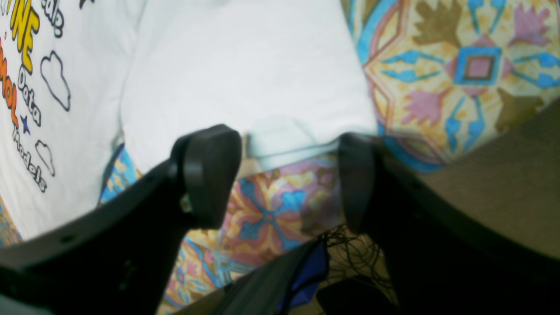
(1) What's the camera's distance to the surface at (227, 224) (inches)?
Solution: ~6.8 in.
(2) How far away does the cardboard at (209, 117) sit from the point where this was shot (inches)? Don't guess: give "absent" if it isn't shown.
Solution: absent
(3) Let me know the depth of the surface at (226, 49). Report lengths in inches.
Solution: ~5.4 in.
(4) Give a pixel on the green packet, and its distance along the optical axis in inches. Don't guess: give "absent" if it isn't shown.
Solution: absent
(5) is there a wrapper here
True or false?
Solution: False.
